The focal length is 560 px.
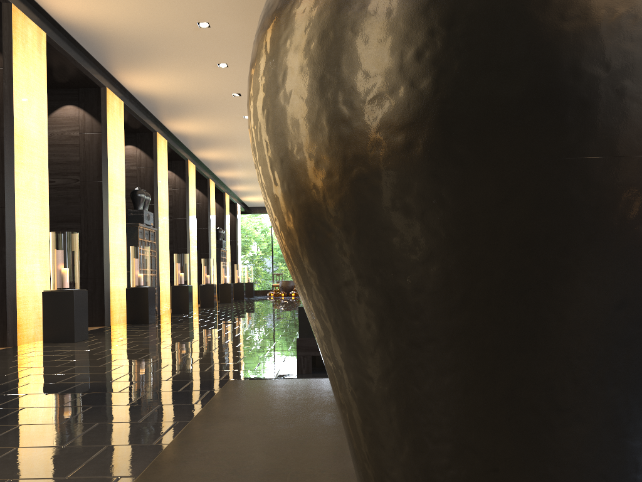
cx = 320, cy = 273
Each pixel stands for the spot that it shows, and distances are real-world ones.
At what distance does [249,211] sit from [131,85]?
56.3 ft

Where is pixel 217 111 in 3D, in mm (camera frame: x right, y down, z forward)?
(-2233, -3493, 11942)

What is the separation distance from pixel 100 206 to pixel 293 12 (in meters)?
10.1

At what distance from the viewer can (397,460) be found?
28 cm

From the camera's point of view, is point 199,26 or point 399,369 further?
point 199,26

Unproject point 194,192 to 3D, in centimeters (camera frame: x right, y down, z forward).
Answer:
(-370, -237, 1626)

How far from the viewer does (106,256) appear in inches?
378

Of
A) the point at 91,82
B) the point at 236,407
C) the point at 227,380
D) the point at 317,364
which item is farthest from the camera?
the point at 91,82

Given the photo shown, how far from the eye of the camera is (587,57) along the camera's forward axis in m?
0.20

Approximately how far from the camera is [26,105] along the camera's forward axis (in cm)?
704

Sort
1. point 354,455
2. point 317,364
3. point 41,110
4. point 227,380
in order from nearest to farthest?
1. point 354,455
2. point 227,380
3. point 317,364
4. point 41,110

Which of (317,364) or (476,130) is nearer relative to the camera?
(476,130)

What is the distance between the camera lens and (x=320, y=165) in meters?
0.25

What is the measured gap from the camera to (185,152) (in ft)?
50.2

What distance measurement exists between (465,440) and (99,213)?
10159mm

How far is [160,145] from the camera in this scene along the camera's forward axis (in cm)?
1288

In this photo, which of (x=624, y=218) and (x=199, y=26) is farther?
(x=199, y=26)

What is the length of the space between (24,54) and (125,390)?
5400 mm

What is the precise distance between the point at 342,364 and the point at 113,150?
34.9 feet

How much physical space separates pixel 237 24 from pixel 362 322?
336 inches

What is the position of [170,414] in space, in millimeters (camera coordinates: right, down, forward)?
(-826, 769, 3039)

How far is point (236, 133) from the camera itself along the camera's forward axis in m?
13.7

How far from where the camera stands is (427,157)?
219 mm
